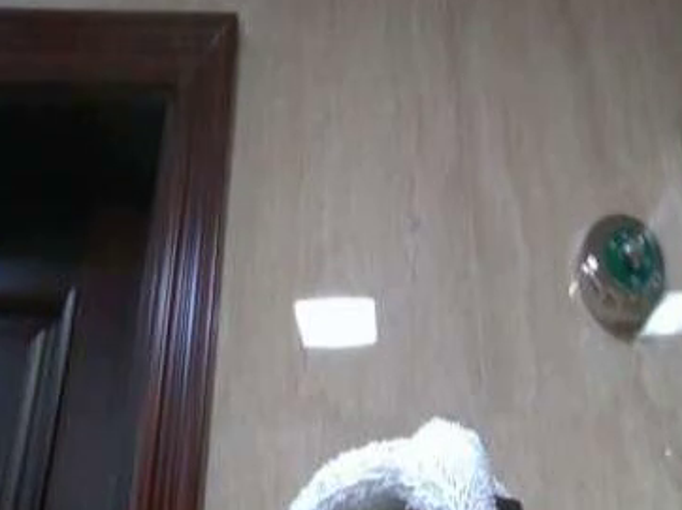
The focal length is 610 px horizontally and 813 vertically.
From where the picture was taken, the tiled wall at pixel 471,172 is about 621 mm away.
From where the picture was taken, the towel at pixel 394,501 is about 173 mm away.
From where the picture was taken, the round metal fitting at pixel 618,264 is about 517 mm away.
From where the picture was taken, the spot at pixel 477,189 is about 613 mm away.
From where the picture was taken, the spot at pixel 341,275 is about 580 mm away.
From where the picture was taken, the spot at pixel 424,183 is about 615 mm away.
